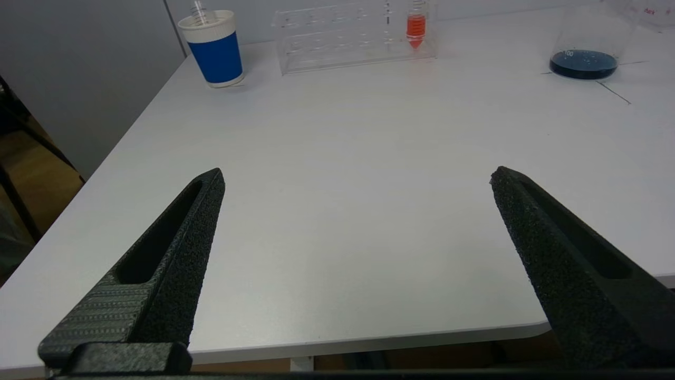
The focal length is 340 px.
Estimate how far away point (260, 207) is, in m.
0.309
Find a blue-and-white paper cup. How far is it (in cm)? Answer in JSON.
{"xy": [212, 37], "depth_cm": 47.1}
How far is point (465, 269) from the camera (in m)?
0.237
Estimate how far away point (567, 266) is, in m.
0.080
